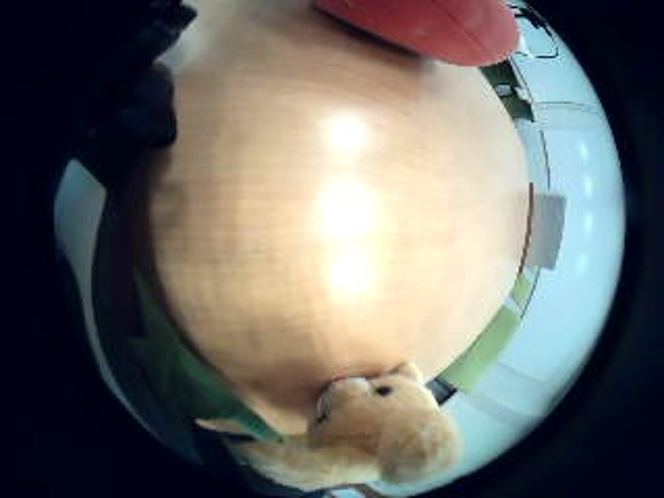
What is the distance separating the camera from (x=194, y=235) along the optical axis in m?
0.043

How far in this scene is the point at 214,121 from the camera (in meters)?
0.038
